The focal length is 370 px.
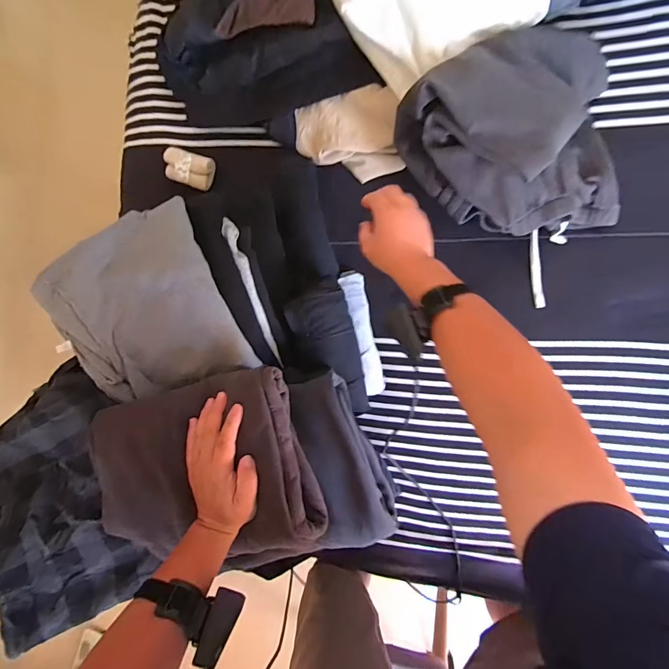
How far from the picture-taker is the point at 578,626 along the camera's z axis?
21.2 centimetres

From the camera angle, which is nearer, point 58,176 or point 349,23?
point 349,23

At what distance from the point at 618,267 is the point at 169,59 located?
0.886 m

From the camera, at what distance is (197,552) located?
44.1 cm

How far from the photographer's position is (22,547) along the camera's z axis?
0.491m

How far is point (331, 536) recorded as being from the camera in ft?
1.672

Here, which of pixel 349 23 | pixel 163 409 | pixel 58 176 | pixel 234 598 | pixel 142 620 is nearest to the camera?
pixel 142 620

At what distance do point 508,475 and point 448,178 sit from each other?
1.439 feet

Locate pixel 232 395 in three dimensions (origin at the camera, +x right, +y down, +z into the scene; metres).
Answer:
(-0.131, 0.079, 0.479)

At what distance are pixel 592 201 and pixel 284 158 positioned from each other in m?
0.523

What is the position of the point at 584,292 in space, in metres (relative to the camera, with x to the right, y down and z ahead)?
(0.438, -0.074, 0.649)

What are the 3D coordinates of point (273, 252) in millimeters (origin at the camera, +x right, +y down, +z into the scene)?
(-101, -134, 606)

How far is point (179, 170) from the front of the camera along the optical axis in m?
0.693

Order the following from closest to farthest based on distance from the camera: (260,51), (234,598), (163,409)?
(234,598)
(163,409)
(260,51)

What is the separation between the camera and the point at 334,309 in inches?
23.40

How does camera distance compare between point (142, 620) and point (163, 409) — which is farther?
point (163, 409)

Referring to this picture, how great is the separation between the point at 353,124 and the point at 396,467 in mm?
603

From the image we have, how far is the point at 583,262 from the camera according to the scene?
2.066ft

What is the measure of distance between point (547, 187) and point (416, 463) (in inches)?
19.22

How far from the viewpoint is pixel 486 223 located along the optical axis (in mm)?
619

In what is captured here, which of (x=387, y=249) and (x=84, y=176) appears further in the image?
(x=84, y=176)

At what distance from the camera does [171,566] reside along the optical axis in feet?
1.390

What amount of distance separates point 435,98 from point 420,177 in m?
0.109
